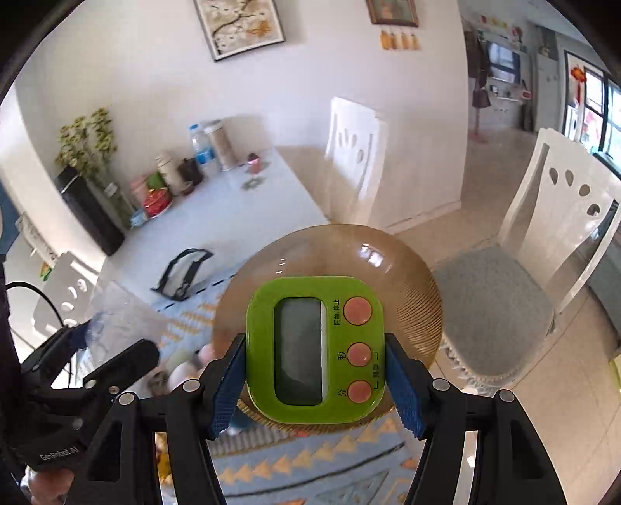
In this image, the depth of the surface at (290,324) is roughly 11 centimeters.
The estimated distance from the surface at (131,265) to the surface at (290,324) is 71 centimeters.
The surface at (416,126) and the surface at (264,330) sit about 126 centimeters from each other.
